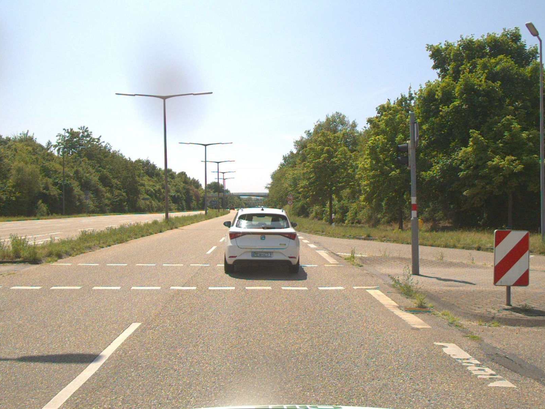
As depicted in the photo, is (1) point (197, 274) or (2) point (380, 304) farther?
(1) point (197, 274)

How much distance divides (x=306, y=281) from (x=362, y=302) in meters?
2.53

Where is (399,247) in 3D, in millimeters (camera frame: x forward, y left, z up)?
(20107, -4631, -1504)

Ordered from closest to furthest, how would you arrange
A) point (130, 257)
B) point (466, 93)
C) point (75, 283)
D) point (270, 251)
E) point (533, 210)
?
point (75, 283) < point (270, 251) < point (130, 257) < point (466, 93) < point (533, 210)

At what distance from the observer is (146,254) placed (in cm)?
1677

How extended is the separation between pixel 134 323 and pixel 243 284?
12.4 ft

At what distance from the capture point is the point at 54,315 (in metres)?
7.59

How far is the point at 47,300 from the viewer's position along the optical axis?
8674 mm

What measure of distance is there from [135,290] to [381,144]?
25822 millimetres

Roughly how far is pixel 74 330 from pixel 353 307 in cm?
401

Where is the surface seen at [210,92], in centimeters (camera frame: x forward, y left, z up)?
(3908, 443, 758)

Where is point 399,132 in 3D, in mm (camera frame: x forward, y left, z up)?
(34635, -7958, 4317)

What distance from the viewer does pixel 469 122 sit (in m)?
30.3

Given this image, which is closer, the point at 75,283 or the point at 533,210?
the point at 75,283

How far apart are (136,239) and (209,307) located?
16.1 metres

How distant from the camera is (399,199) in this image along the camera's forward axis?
3308 centimetres

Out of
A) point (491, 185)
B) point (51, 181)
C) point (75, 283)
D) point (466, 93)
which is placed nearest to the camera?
point (75, 283)

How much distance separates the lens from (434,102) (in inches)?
1267

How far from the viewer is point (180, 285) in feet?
34.3

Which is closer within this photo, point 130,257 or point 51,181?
point 130,257

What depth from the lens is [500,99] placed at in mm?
31248

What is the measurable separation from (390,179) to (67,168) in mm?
53613

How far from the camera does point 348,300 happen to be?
9029 millimetres
